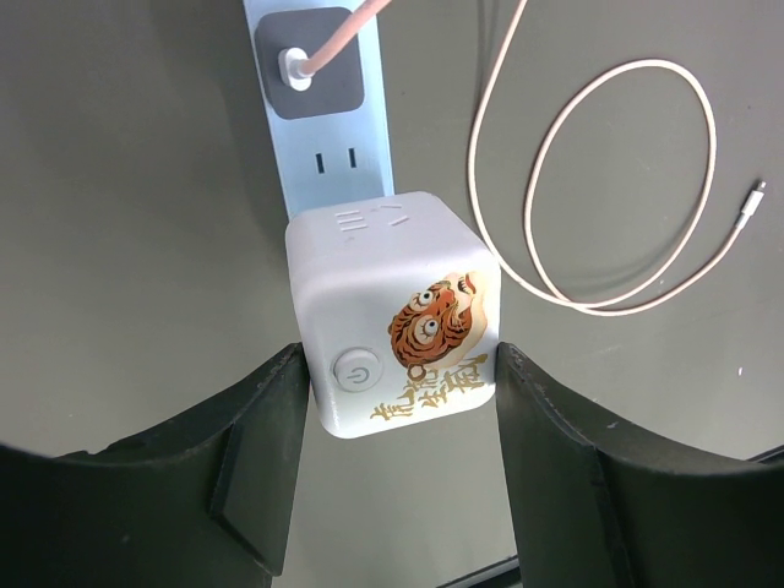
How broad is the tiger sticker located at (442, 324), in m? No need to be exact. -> Around 0.03 m, I'd say.
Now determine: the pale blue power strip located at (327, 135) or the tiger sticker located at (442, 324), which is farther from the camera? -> The pale blue power strip, it's more distant.
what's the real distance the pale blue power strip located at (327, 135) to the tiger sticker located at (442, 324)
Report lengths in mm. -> Close to 91 mm.
